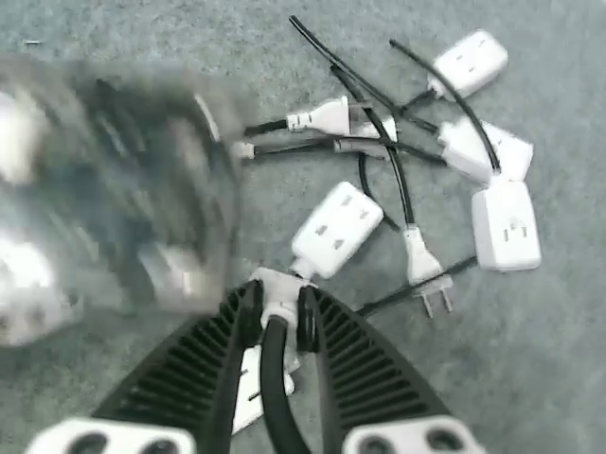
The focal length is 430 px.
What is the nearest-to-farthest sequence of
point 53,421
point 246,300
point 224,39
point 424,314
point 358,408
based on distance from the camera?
point 358,408 < point 246,300 < point 53,421 < point 424,314 < point 224,39

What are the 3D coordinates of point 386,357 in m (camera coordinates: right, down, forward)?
(0.020, 0.031, 0.097)

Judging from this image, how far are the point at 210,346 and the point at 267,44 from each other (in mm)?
251

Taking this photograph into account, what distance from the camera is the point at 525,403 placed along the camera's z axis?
240 mm

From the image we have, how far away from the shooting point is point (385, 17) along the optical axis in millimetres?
318

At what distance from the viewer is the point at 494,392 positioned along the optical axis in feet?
0.79

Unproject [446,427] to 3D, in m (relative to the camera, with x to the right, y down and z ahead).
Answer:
(0.026, 0.036, 0.076)

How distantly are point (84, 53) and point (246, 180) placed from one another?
0.14 m

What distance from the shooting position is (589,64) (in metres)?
0.33

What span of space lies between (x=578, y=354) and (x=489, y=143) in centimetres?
13.6

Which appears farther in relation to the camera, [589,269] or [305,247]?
[589,269]

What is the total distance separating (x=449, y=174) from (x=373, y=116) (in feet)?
0.21

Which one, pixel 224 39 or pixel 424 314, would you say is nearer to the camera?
pixel 424 314

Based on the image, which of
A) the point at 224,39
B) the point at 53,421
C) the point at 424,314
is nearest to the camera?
the point at 53,421

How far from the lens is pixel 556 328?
25.7cm

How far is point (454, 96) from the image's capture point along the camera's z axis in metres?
0.29

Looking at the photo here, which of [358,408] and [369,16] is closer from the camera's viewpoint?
[358,408]

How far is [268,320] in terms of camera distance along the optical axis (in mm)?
122

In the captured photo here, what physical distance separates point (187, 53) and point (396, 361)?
262mm

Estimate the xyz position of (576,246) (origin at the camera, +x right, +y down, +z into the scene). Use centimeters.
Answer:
(17.9, 1.5, 27.8)

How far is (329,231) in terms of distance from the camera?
234mm

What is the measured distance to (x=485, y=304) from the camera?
256mm
